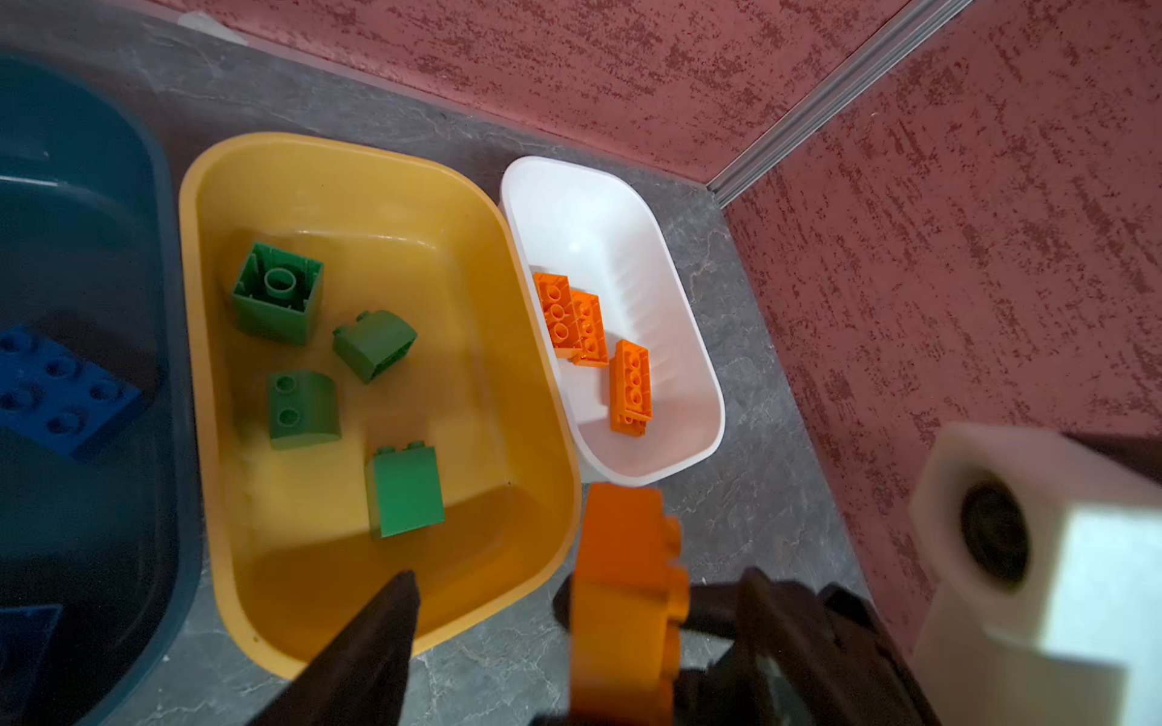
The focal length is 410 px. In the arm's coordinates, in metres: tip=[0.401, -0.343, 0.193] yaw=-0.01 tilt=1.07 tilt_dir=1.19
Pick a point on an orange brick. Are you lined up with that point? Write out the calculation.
Orange brick: pixel (627, 595)
Spot straight below the gripper: (573, 596)
Gap right in the picture ≈ 0.001 m
Gap up in the picture ≈ 0.000 m
Picture right, in the arm's axes = (cos(yaw), sin(yaw)) = (cos(-0.01), sin(-0.01)) = (1.000, -0.010)
Picture up, in the arm's axes = (-sin(yaw), cos(yaw)) = (0.010, 1.000)
Move = gap right · picture right + gap up · picture up = 0.001 · (1.000, -0.010) + 0.000 · (0.010, 1.000) = (0.001, 0.000) m
Goal = tip + move = (0.401, -0.343) + (0.001, 0.000) = (0.402, -0.343) m
Distance to move = √(0.001² + 0.000²) = 0.001 m
Lined up (within 0.02 m)? 0.001 < 0.02, so yes
